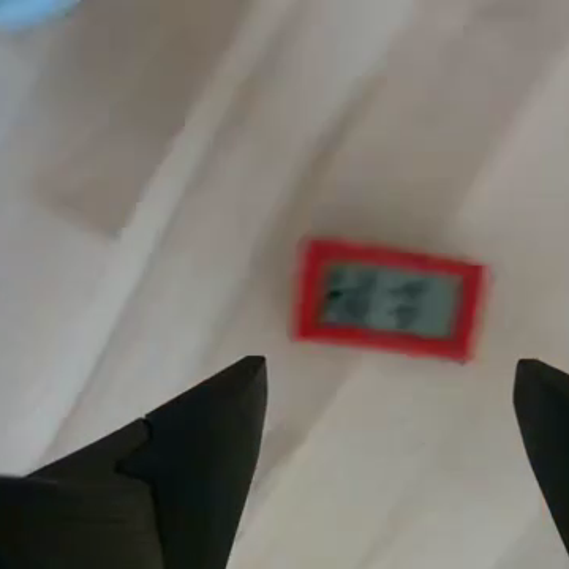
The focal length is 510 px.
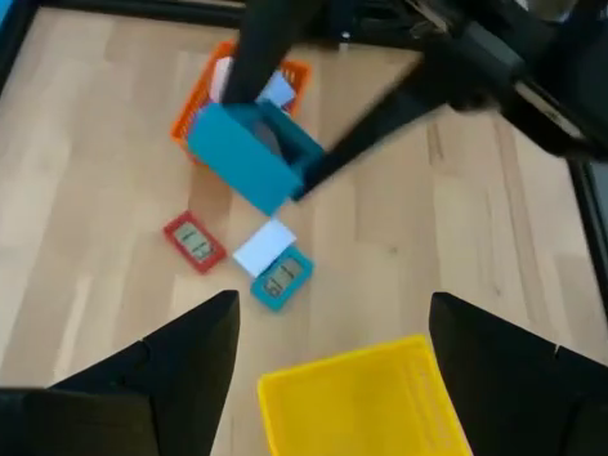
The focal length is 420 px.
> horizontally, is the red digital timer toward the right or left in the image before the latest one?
right
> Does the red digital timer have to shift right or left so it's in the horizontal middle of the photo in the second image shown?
right
